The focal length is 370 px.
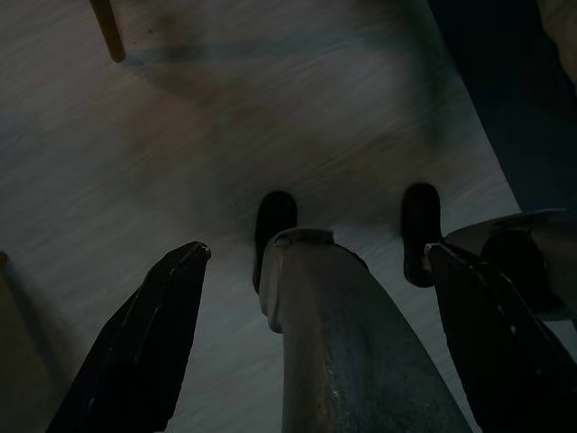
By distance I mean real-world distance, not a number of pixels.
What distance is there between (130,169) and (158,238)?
0.413 feet

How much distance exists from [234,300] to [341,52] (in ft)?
1.53

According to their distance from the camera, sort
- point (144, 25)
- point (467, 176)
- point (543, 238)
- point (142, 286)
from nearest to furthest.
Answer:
1. point (142, 286)
2. point (543, 238)
3. point (144, 25)
4. point (467, 176)

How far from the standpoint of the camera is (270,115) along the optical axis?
2.007ft

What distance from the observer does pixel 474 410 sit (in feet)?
0.27

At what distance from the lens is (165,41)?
579mm

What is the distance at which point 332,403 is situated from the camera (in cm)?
12.4

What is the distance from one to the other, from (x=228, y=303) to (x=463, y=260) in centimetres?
60.9

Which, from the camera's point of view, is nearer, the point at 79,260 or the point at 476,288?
the point at 476,288

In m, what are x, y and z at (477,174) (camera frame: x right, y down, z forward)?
(0.344, -0.066, 0.662)

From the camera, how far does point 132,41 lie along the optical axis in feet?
1.89

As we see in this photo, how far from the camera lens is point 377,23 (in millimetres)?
602

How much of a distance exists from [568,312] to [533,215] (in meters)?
0.11

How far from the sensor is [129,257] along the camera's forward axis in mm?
633

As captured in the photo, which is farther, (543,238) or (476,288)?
(543,238)

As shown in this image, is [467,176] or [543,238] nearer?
[543,238]

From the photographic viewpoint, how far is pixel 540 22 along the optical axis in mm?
419

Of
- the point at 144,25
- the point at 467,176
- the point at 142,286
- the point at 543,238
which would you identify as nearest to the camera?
the point at 142,286

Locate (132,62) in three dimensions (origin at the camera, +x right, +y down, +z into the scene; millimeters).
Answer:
(-250, -236, 581)

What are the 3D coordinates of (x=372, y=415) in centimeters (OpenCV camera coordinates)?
(2.8, 6.8, 12.0)

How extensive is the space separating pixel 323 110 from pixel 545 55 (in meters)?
0.31

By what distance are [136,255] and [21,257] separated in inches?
7.47

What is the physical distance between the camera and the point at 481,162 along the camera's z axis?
65.9 centimetres
